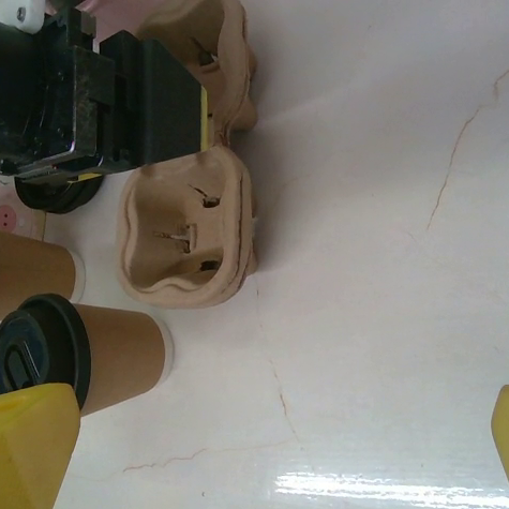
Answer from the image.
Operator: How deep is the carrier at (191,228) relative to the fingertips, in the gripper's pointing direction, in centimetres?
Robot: Approx. 21.7 cm.
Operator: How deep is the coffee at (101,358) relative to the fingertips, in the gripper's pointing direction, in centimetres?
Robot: Approx. 13.9 cm.
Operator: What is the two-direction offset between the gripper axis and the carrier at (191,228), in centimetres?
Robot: Go 6.9 cm left and 4.9 cm down.
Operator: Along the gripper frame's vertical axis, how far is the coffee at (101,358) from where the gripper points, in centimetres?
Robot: Go 10.6 cm down.
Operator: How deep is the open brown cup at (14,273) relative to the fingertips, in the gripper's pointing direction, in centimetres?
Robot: Approx. 22.3 cm.
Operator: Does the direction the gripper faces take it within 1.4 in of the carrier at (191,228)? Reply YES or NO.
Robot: NO
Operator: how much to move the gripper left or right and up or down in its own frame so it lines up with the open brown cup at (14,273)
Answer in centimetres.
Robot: It's 21.7 cm left and 9.2 cm down.
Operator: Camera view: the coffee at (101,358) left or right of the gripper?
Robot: I'd say left.
